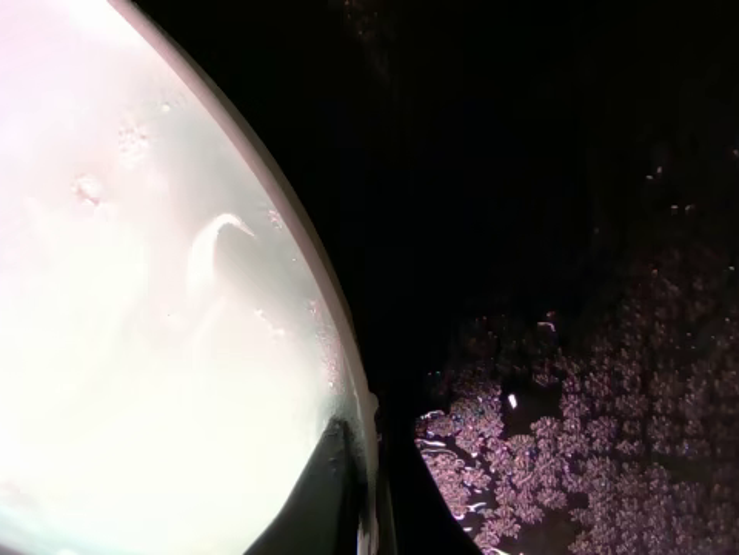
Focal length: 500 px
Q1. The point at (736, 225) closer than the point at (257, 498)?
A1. Yes.

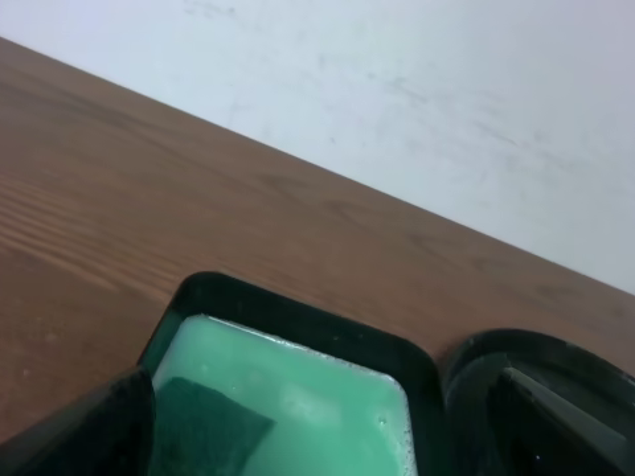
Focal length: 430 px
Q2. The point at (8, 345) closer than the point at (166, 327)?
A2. Yes.

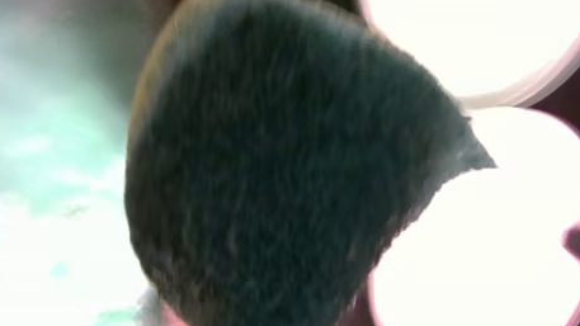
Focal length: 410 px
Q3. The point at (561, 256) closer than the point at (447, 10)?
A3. No.

